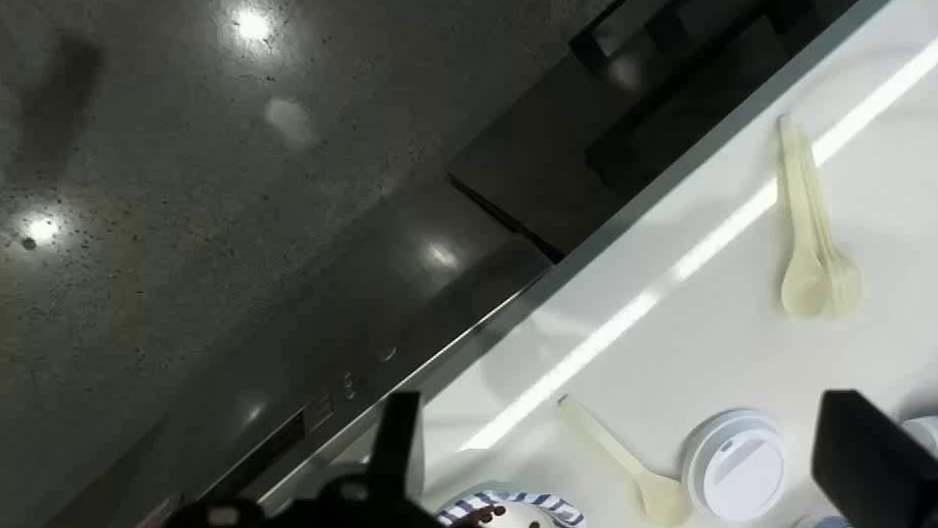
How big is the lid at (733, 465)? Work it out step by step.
Real size ≈ 8.4 cm
Opposite edges: (726, 518), (742, 409)
Size in pixels = √((742 − 726)² + (518 − 409)²) = 110 px
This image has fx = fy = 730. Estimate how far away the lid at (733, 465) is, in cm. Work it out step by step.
Depth = focal length × real size ÷ size in pixels = 730 × 8.4 ÷ 110 = 55.7 cm
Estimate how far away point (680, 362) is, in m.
0.542
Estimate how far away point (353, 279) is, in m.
1.329
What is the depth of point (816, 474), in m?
0.162
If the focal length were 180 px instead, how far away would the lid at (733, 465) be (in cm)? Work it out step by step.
Depth = focal length × real size ÷ size in pixels = 180 × 8.4 ÷ 110 = 13.7 cm
